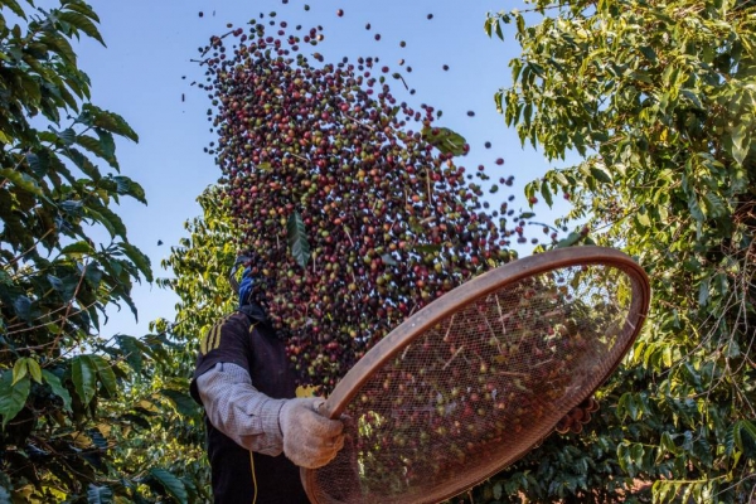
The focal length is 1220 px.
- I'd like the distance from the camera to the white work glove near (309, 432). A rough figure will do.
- Close to 78 inches.
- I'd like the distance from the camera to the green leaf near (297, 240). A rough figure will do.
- Close to 85 inches.
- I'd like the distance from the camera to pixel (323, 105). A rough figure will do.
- Close to 88 inches.
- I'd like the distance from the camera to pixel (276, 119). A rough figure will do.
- Close to 88 inches.
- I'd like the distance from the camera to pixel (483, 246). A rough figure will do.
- Close to 79 inches.
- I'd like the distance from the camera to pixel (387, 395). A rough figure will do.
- Close to 77 inches.
